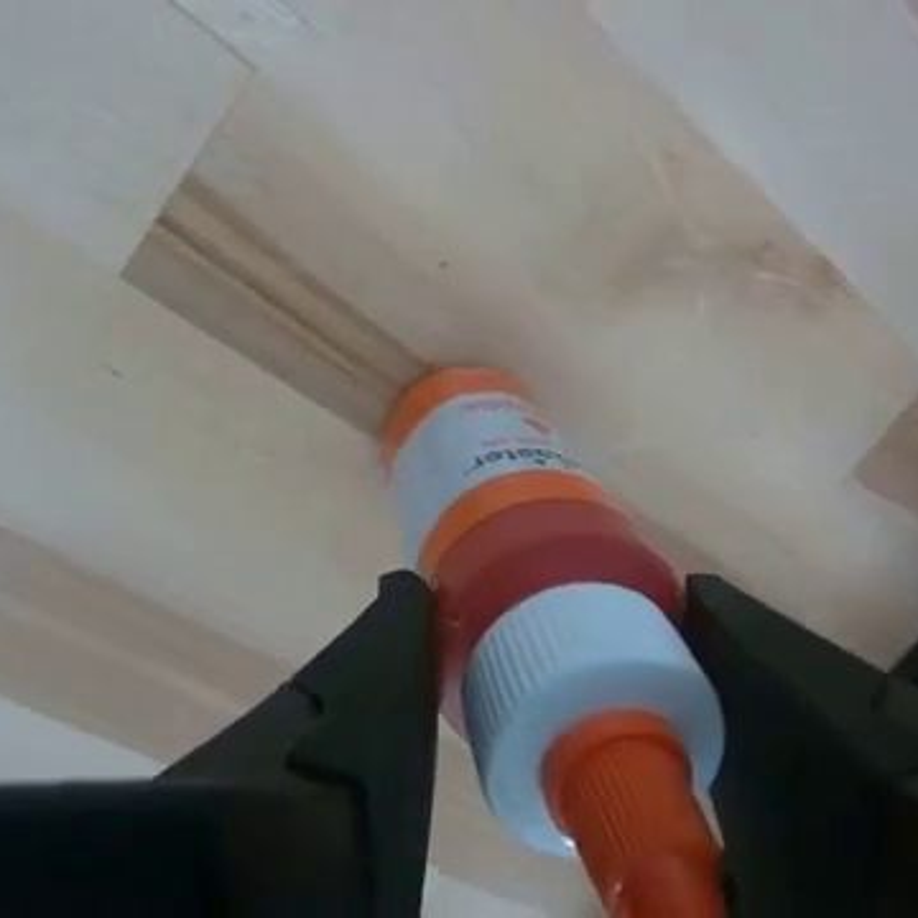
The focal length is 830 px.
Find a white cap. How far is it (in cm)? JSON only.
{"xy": [585, 654], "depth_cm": 7.9}
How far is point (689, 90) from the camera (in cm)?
15.7
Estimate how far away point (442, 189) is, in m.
0.154
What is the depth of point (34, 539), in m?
0.162
